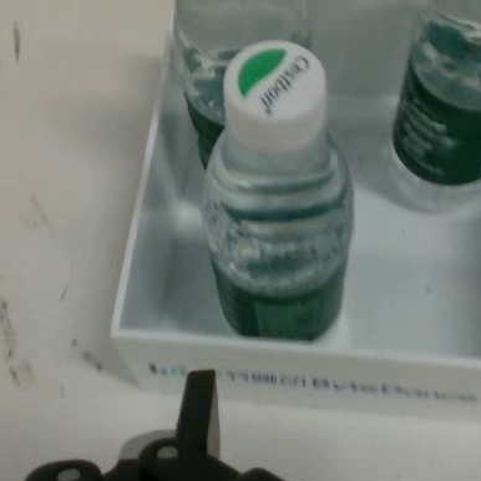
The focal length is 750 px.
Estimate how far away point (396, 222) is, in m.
0.412
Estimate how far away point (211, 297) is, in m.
0.397
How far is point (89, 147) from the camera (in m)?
0.444
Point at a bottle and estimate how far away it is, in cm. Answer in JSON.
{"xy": [278, 183], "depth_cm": 25.3}
